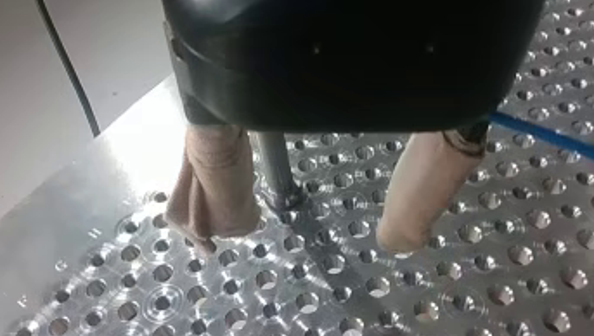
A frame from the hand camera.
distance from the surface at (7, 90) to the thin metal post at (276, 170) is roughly 1467 millimetres
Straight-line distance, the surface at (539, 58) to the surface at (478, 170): 88 millimetres.
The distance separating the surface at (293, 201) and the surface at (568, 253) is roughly 112 millimetres.
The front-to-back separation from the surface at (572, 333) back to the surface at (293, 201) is 52 millimetres.
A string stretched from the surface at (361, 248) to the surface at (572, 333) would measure 81 millimetres.
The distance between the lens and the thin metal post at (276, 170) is 221 millimetres.
